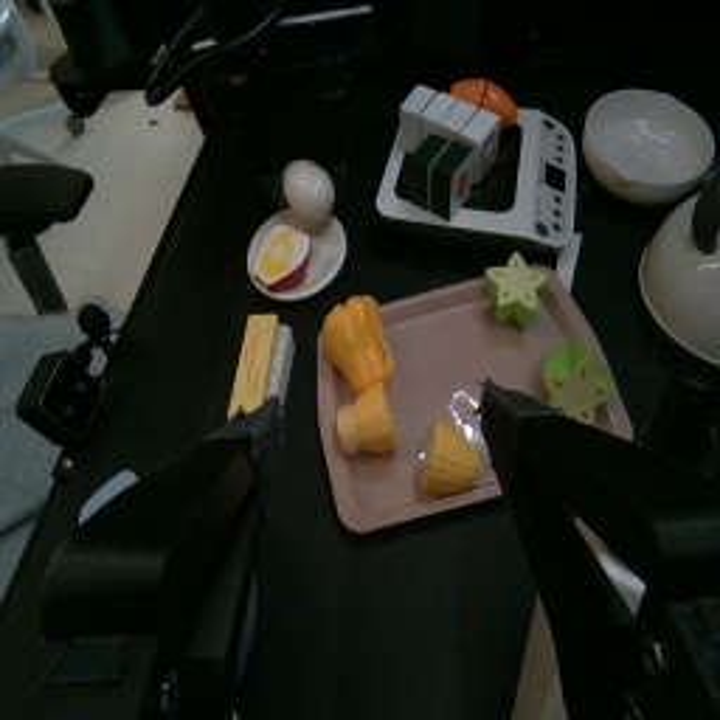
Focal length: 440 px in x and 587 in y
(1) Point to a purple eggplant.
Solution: I don't see the purple eggplant anywhere in the frame.
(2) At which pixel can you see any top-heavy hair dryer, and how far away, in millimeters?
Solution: I can't find the top-heavy hair dryer in this picture.
